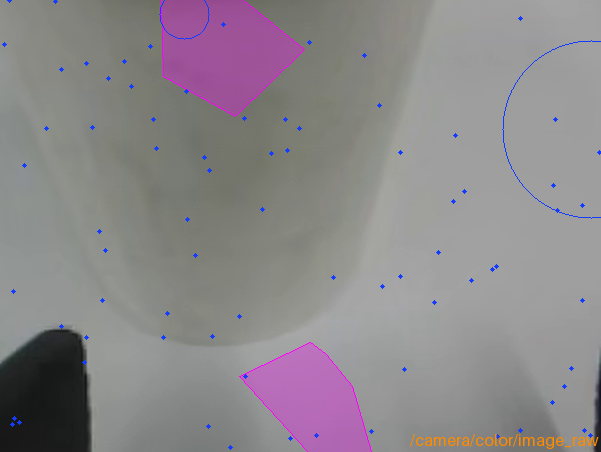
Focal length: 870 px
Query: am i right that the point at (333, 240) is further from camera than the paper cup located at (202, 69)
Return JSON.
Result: {"answer": true}
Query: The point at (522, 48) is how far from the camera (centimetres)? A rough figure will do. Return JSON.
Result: {"answer_cm": 21}
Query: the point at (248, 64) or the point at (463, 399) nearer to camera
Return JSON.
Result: {"answer": "point at (248, 64)"}
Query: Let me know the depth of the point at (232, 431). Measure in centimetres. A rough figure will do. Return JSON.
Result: {"answer_cm": 15}
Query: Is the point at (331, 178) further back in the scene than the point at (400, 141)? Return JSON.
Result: {"answer": false}
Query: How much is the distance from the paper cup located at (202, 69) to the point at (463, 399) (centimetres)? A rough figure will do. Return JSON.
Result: {"answer_cm": 8}
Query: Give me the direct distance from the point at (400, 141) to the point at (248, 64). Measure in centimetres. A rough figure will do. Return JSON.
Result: {"answer_cm": 9}
